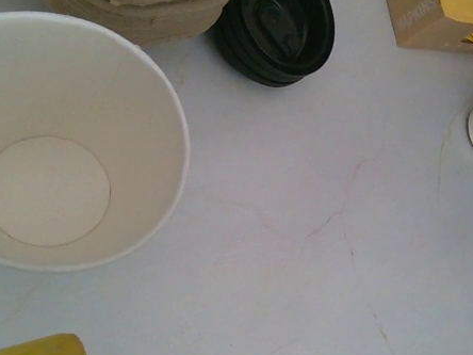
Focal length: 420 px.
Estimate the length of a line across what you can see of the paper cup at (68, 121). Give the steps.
Physical span ~ 8.6 cm
Opposite edges: (68, 17), (68, 270)
Apparent span = 270 - 17 = 253 px
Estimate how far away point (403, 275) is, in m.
0.375
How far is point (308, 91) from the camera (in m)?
0.354
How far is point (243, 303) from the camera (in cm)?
29.3
